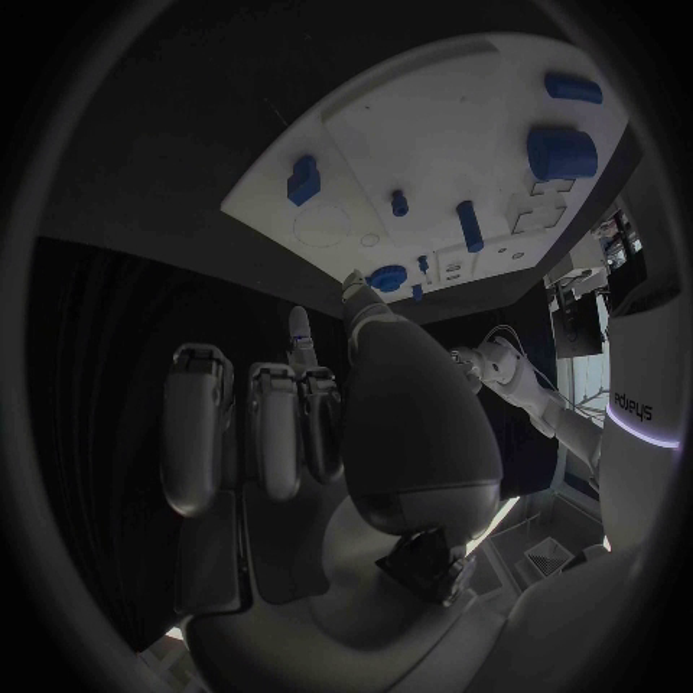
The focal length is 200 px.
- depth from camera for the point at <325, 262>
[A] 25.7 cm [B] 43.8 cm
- [A]
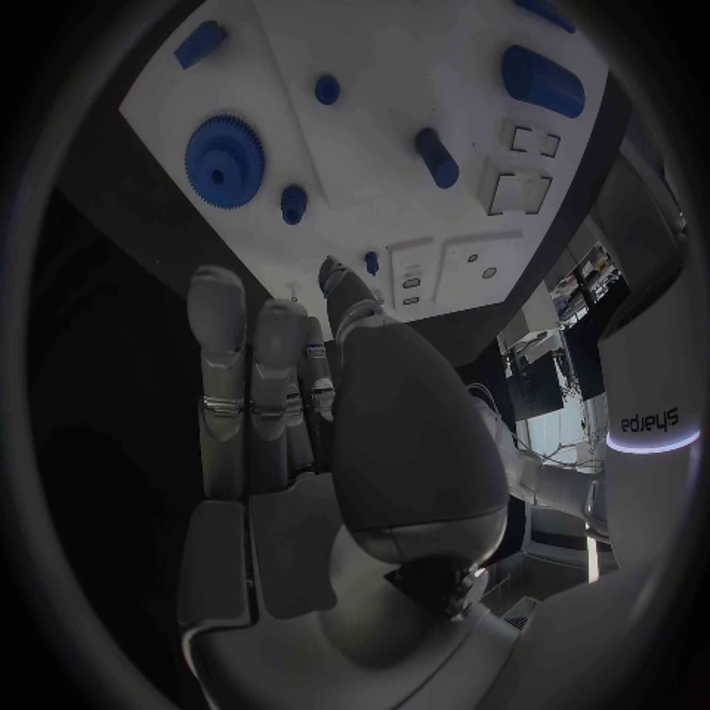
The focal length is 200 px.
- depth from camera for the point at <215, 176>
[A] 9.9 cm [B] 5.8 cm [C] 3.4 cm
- [A]
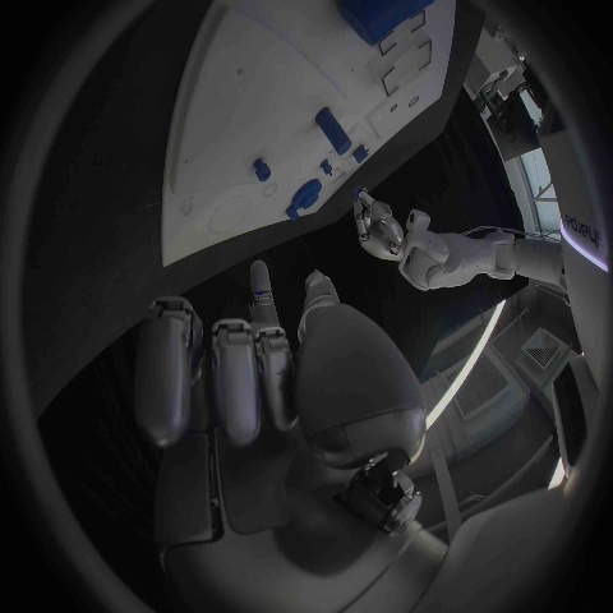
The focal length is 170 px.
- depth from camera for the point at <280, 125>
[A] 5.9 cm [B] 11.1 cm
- [B]
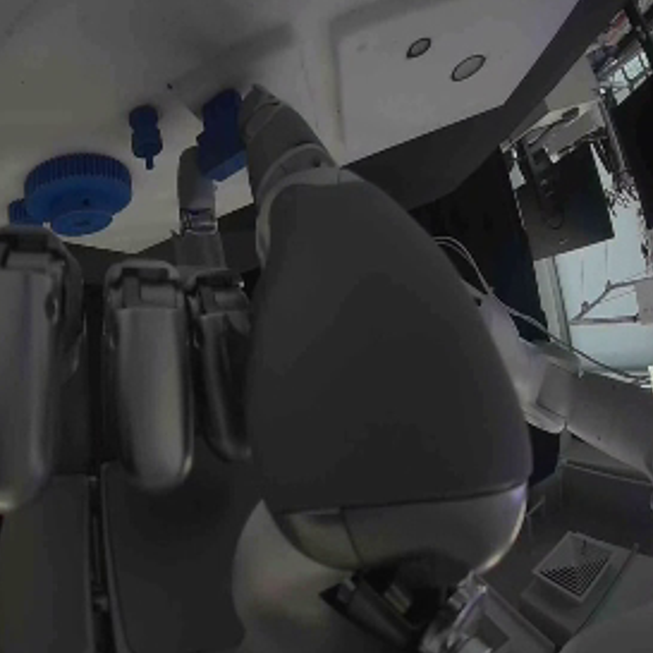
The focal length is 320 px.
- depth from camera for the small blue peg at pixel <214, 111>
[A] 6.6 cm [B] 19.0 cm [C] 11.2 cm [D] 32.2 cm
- [C]
